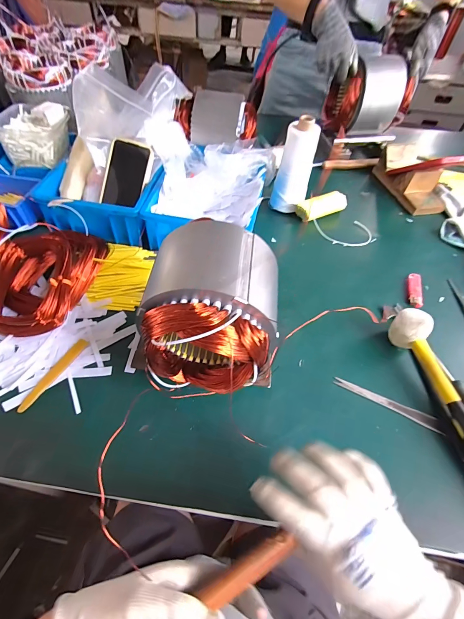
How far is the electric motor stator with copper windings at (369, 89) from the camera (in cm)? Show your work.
Opposite edges: (328, 91), (414, 91)
Real size ≈ 22.8 cm
Size in pixels = 414 - 328 = 86 px
Focal length ≈ 290 px
Depth = focal length * real size / size in pixels = 290 * 22.8 / 86 = 76.9 cm
